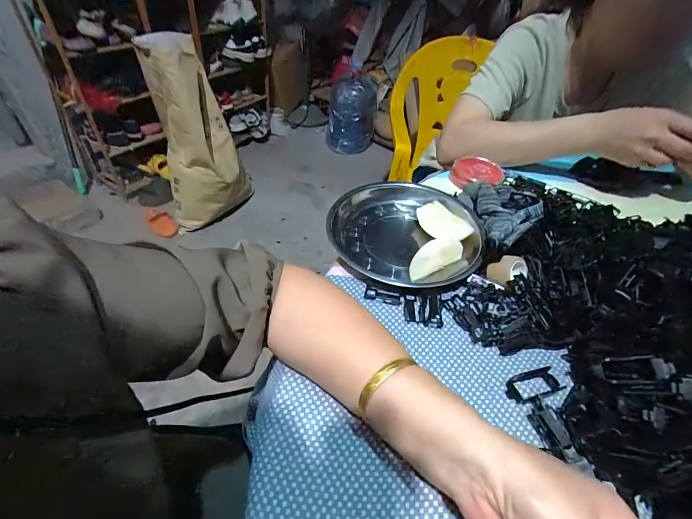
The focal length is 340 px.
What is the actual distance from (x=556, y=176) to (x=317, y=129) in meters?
2.462

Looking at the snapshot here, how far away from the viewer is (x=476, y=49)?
151.2cm

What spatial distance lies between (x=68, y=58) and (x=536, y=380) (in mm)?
1811

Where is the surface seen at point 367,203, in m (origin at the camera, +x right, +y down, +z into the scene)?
(0.030, -0.077, 0.463)

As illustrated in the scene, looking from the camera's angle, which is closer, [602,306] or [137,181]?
[602,306]

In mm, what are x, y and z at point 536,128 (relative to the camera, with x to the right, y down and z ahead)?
(317, -218, 563)

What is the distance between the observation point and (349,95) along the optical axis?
2.175 metres

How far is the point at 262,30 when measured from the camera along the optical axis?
204.9 centimetres

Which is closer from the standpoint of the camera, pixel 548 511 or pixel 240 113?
pixel 548 511

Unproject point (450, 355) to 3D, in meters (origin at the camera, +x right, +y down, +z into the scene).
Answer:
(0.099, 0.092, 0.322)

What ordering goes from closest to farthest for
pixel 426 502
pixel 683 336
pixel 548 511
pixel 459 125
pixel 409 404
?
pixel 548 511 → pixel 409 404 → pixel 426 502 → pixel 683 336 → pixel 459 125

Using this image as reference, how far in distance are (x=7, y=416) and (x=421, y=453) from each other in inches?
9.08

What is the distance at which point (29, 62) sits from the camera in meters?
1.416

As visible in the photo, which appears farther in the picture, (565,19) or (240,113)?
(240,113)

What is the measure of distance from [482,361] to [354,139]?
2327 mm

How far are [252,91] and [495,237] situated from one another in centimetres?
223.5

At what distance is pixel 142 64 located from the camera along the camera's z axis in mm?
1379

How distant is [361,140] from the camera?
95.46 inches

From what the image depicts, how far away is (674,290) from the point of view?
32.1 centimetres

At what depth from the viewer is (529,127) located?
0.566 metres

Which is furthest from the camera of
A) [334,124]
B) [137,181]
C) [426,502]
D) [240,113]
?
[334,124]

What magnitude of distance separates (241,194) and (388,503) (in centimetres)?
153.1

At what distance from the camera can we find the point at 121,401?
0.226m
